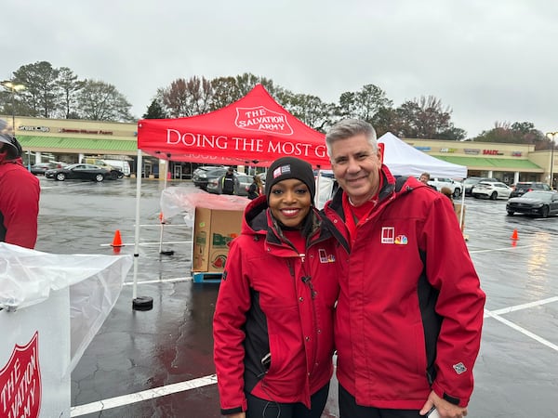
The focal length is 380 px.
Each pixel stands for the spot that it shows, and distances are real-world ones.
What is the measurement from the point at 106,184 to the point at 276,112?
28.4 metres

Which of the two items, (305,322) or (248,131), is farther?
(248,131)

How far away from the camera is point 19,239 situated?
232 cm

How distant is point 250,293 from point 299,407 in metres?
0.58

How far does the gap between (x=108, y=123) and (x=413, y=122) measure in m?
52.6

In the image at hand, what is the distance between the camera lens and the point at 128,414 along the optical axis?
9.26ft

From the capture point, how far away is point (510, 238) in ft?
42.8

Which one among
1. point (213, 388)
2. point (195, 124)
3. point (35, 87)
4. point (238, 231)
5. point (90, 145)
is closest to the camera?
point (213, 388)

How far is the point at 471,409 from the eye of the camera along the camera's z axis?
124 inches

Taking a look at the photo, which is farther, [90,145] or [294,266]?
[90,145]

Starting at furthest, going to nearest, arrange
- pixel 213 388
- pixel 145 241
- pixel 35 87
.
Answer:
pixel 35 87 > pixel 145 241 > pixel 213 388

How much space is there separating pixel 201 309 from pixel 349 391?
3.61 meters

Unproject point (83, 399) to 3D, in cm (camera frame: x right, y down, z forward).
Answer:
(-152, 149, 297)

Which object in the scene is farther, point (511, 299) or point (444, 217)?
point (511, 299)

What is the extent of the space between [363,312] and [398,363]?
0.25 meters

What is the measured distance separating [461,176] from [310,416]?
9.71m

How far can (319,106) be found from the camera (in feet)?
184

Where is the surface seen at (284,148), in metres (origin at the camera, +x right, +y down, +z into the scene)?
(0.07, -0.84, 5.26)

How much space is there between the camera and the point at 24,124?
4312 cm

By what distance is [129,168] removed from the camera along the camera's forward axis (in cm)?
4100

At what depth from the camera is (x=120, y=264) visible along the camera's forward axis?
2.39 meters

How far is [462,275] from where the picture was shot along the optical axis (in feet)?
4.83

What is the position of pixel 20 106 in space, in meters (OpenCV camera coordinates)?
(-38.87, -15.48, 57.50)
